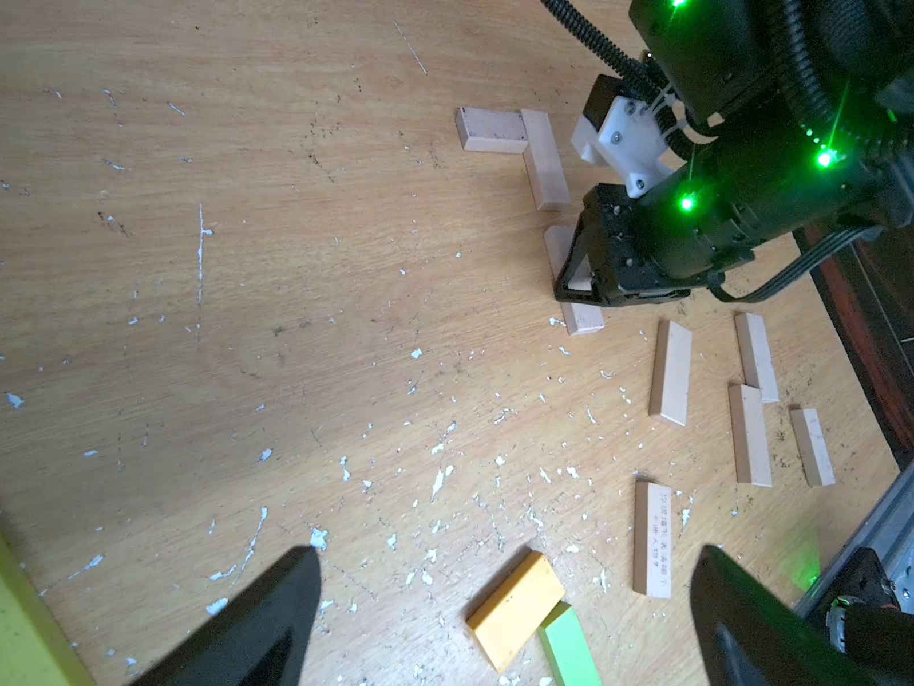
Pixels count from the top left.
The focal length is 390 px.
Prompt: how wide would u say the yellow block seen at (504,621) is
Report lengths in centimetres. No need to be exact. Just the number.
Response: 3

